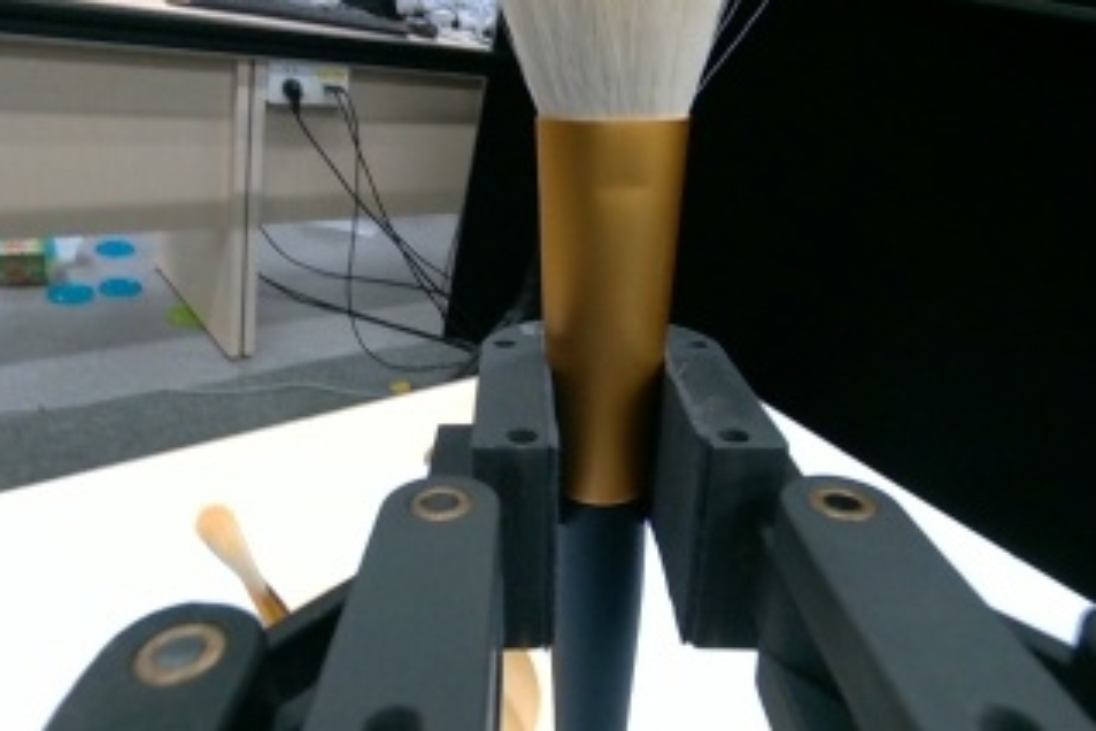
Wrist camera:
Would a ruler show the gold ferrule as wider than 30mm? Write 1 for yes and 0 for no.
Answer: 0
